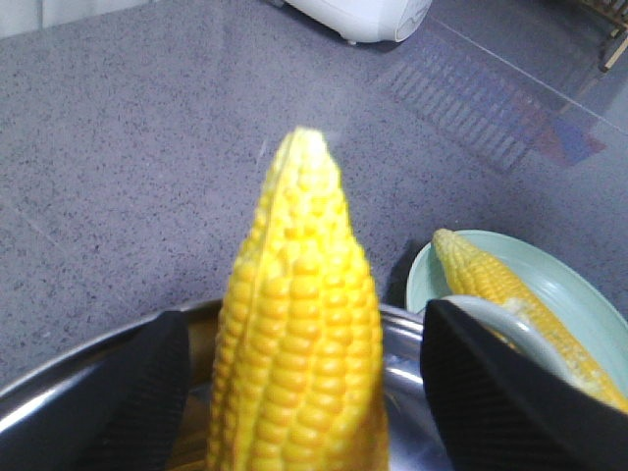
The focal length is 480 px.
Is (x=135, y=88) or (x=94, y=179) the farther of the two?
(x=135, y=88)

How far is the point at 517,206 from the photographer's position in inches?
18.06

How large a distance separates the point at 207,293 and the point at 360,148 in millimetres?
215

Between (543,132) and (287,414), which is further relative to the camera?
(543,132)

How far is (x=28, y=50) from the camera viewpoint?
36.7cm

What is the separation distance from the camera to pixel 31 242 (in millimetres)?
262

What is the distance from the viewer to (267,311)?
10.0 cm

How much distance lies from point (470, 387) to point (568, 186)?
19.59 inches

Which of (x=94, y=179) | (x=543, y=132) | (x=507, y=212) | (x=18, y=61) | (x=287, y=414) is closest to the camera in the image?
(x=287, y=414)

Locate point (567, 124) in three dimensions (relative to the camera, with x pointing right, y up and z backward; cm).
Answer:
(34.4, 11.7, -63.1)

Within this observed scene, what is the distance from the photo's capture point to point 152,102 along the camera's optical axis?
0.376 meters

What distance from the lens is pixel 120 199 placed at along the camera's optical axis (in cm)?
30.1

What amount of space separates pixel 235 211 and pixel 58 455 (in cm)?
26.8

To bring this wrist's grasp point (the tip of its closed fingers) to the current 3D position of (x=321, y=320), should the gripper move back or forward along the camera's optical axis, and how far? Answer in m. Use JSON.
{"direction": "back", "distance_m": 0.021}

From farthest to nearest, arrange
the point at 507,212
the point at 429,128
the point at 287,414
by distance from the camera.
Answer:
the point at 429,128, the point at 507,212, the point at 287,414

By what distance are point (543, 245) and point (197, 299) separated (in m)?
0.314

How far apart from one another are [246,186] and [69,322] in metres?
0.150

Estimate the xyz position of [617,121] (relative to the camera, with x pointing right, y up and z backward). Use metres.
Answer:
(0.450, 0.133, -0.694)

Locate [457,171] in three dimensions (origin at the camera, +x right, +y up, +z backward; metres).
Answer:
(0.149, 0.041, -0.463)

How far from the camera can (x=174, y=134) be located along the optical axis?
1.179 ft

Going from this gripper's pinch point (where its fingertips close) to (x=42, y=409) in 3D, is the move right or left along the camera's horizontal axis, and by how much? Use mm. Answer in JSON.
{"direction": "left", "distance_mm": 41}

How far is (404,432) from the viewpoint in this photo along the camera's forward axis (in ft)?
0.509

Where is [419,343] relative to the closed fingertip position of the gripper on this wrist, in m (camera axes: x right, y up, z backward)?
(0.036, -0.010, -0.031)

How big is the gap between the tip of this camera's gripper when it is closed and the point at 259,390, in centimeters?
2.4

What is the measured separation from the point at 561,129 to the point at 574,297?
323 mm

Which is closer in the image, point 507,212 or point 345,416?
point 345,416

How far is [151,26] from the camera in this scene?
447 millimetres
